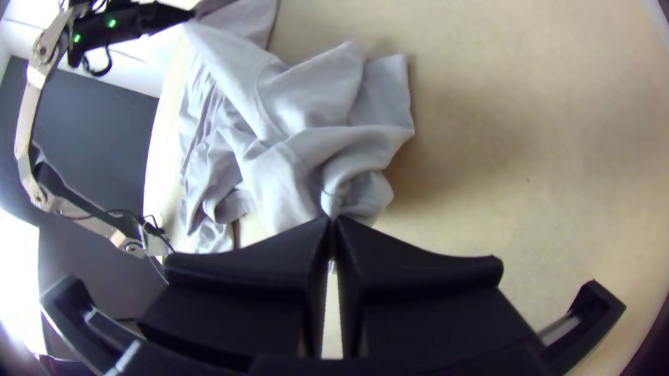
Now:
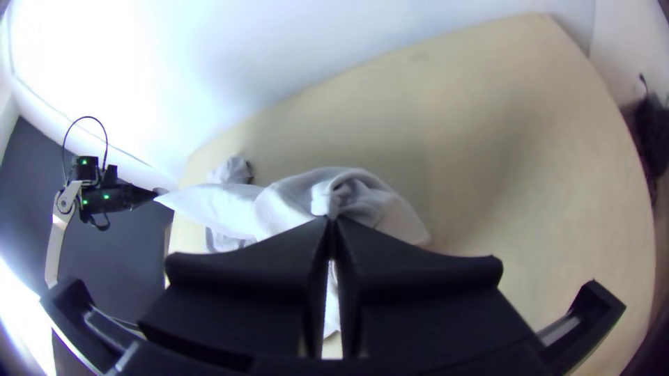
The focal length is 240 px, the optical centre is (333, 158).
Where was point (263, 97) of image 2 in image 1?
out of view
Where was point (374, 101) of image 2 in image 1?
out of view
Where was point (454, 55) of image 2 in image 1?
out of view
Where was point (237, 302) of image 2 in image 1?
on the gripper
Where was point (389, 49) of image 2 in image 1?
out of view
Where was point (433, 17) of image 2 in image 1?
out of view
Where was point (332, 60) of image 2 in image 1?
out of view
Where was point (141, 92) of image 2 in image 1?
out of view
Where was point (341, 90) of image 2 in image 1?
out of view
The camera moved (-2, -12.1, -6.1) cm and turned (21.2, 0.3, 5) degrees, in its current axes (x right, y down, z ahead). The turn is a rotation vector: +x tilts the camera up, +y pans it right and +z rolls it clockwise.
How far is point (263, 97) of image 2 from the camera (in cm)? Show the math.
Same point in image 1: out of view, so can't triangulate
Depth ≈ 61.3 cm
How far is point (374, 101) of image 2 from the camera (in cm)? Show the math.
Same point in image 1: out of view, so can't triangulate
Depth ≈ 41.0 cm
